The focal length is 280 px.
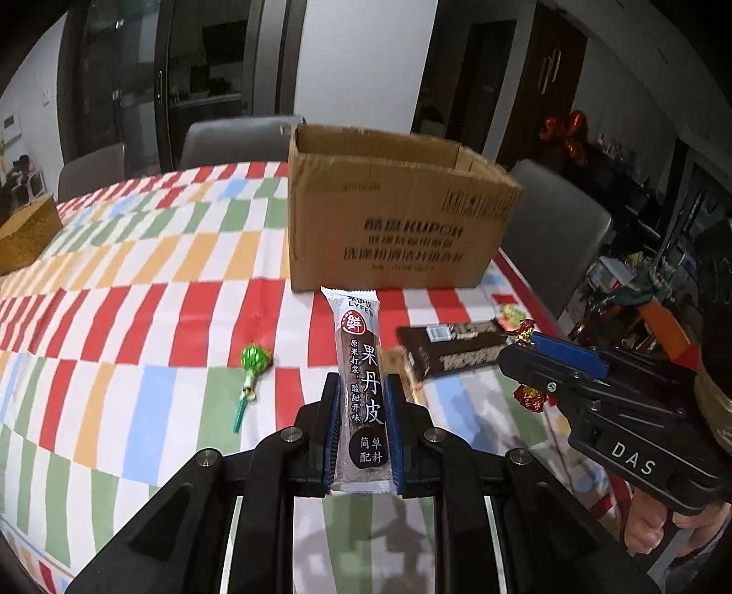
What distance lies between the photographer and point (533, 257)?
67.9 cm

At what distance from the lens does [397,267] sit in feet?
0.966

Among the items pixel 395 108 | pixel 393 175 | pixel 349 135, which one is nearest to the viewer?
pixel 393 175

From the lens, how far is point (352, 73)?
3.151 feet

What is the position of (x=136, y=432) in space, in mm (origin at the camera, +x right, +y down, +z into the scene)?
(-189, 102, 162)

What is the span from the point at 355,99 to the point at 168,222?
1.143 meters

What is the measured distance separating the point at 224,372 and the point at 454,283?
0.273 metres

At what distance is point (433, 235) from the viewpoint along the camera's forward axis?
0.879 feet

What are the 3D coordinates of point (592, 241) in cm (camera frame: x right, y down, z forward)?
(57.3, -17.3, 51.2)

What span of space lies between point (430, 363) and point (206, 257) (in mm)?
299

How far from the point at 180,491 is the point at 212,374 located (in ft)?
0.609

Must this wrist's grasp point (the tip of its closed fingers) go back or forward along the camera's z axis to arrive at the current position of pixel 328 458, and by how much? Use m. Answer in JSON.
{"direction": "back", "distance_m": 0.057}

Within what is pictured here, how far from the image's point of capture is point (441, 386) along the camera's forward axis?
0.799 feet

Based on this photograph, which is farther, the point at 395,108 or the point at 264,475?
the point at 395,108

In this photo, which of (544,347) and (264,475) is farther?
(544,347)

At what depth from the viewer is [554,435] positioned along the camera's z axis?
21.4 cm

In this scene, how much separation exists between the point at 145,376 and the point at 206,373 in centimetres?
6.7

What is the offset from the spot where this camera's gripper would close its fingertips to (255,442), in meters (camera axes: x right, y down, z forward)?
(-0.080, 0.064, 0.054)

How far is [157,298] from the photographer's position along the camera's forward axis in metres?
0.263

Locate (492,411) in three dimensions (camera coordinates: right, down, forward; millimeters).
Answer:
(121, 93, 230)

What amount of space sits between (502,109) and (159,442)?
9.531 ft

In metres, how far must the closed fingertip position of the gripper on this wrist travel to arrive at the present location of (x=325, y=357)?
0.123

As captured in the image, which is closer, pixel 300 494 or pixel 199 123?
pixel 300 494

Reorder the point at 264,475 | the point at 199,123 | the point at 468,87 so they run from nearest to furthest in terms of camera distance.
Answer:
the point at 264,475
the point at 199,123
the point at 468,87

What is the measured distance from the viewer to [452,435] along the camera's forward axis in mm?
78

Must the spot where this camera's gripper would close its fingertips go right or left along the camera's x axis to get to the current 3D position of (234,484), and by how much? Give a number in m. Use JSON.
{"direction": "left", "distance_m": 0.036}

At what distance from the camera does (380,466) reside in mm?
95
